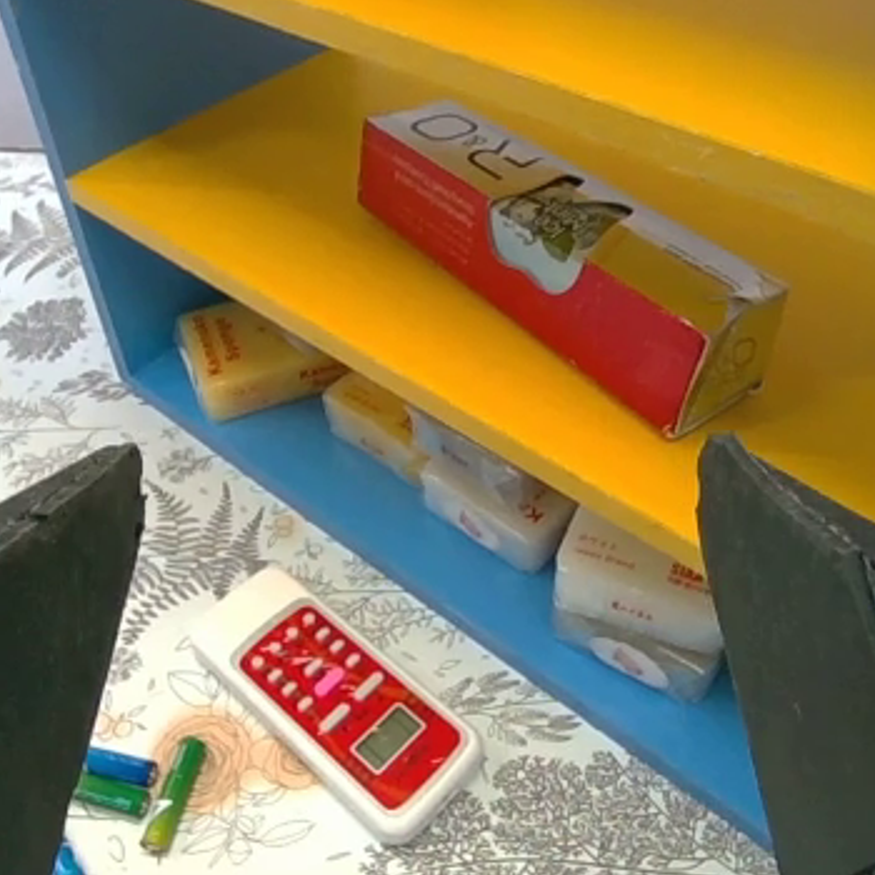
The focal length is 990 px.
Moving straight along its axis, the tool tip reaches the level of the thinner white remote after 4.1 centimetres.
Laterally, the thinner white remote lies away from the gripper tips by 1.3 centimetres to the left.
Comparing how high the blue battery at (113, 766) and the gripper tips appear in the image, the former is lower.
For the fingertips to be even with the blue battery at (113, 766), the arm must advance 3.8 centimetres.
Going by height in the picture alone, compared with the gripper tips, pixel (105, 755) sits lower.
